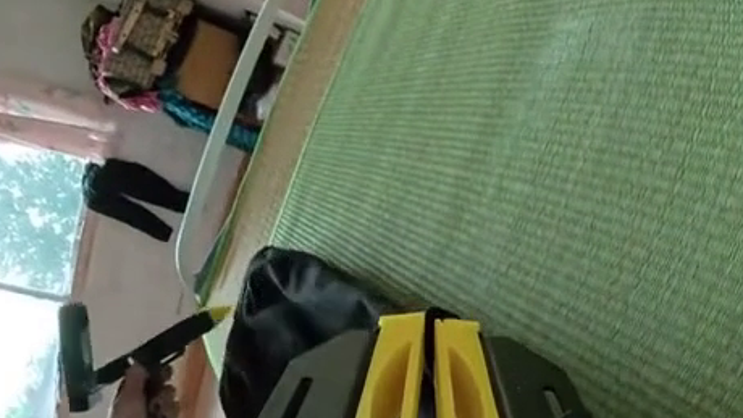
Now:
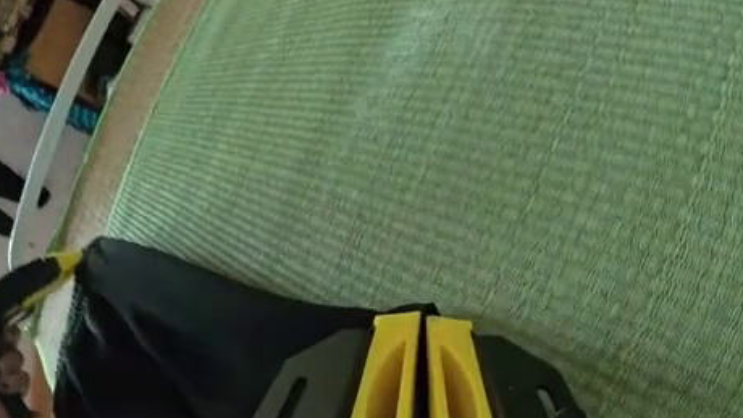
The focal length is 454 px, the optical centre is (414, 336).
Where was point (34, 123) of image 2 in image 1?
[190, 140]
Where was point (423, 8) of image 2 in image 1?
[568, 20]
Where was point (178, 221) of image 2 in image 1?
[349, 218]
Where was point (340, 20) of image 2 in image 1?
[492, 34]
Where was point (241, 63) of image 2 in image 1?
[401, 77]
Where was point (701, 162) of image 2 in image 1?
out of view
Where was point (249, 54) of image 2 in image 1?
[408, 68]
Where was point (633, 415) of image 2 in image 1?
out of view
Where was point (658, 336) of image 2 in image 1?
out of view
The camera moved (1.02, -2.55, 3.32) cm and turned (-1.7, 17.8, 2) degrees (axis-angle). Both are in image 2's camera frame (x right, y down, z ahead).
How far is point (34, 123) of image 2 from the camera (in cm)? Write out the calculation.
In image 1: (190, 140)
Lens distortion: too large to triangulate
Estimated depth ≈ 226.7 cm
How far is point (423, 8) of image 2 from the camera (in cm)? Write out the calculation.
In image 1: (568, 20)
Lens distortion: too large to triangulate
Estimated depth ≈ 26.0 cm
